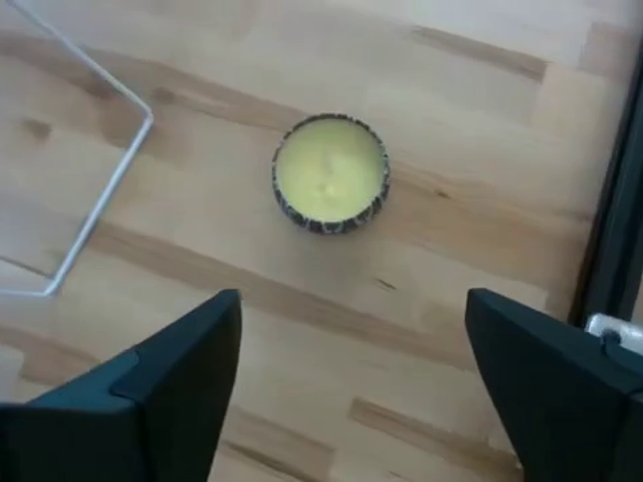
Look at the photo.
Question: Find the depth of the pale-yellow tealight candle at 330,173. Round it. Don't use digits.
Answer: Twenty-two centimetres

Question: How far off is the spot at pixel 516,154 from whoever took this picture? Round it. Don't use digits.
Answer: Twenty-five centimetres

Question: What distance separates the spot at pixel 47,437 from the camera? Round it. Don't use digits.
Answer: Four centimetres

Question: depth check: the spot at pixel 279,150 beyond the spot at pixel 532,364? Return a boolean.
Answer: True

Question: Say whether the spot at pixel 492,115 sits closer to the lens than the spot at pixel 543,400 does. Return a boolean.
Answer: False

Question: how far is the pale-yellow tealight candle at 330,173 from the spot at pixel 516,154 in real life
Round it. Don't use digits.
Answer: Eleven centimetres

Question: Need depth of the spot at pixel 610,391 from the camera. Round it. Don't use digits.
Answer: Six centimetres

